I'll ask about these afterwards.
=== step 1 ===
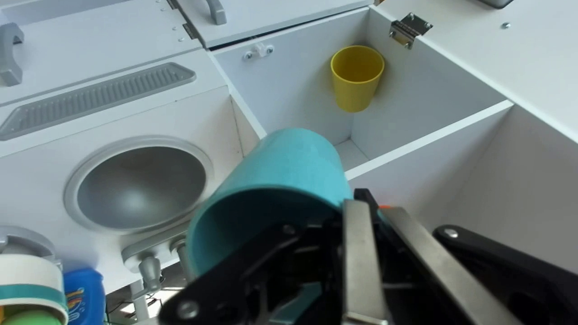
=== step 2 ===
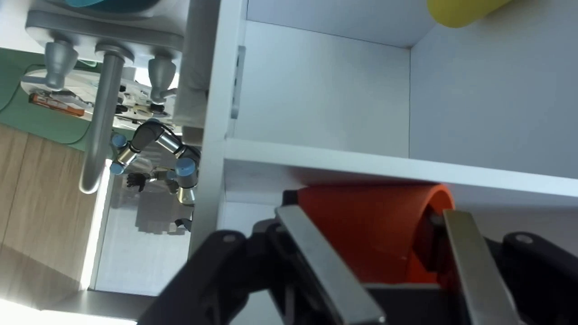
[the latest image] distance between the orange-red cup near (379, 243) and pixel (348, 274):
6.5 cm
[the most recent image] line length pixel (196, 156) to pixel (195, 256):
177.6 cm
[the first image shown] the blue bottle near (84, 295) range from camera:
41.2 cm
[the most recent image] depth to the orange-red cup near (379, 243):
14.8 cm
